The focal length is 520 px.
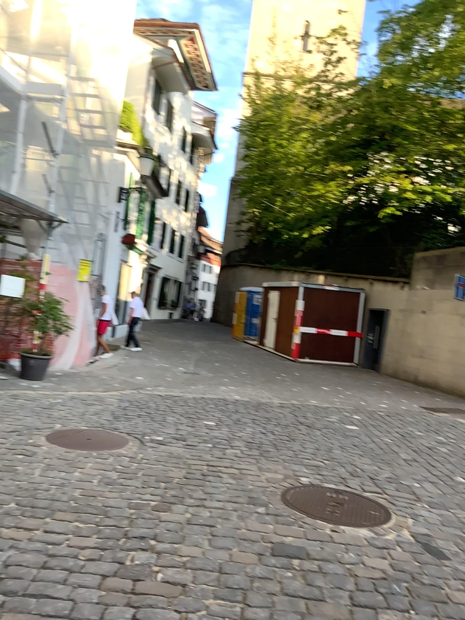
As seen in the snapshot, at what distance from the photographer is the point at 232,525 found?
3084 millimetres

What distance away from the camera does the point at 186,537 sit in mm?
2859

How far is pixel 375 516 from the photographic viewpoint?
3400 millimetres

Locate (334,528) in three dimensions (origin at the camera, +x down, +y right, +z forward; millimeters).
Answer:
(1399, 639, 3217)

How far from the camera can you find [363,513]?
135 inches

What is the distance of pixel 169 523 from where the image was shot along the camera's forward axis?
3.03 meters

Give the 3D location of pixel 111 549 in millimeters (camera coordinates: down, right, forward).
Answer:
(1264, -616, 2650)

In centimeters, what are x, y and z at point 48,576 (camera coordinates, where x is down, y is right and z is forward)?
(125, -84, 236)

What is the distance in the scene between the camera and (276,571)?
2.59 meters

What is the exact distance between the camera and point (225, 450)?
464 cm

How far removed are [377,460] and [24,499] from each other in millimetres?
3150

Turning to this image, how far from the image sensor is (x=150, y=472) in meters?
3.87

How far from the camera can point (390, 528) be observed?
10.8ft

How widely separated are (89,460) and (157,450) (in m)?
0.63
